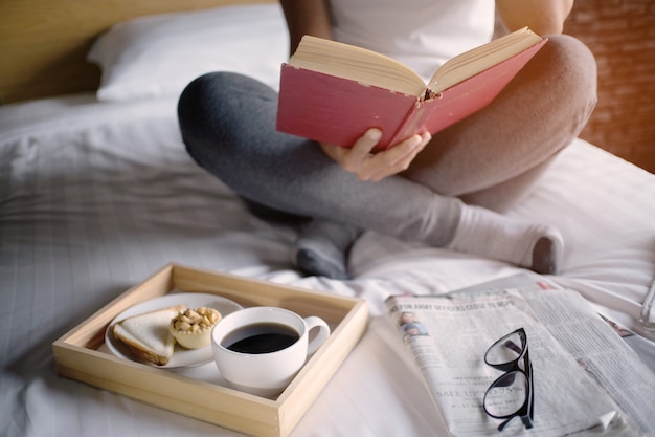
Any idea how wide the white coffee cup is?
Roughly 4.6 inches.
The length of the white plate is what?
Approximately 6.2 inches.
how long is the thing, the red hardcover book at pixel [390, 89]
It comes to about 11.8 inches.
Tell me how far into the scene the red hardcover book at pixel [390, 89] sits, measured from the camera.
It's roughly 39.6 inches from the lens.
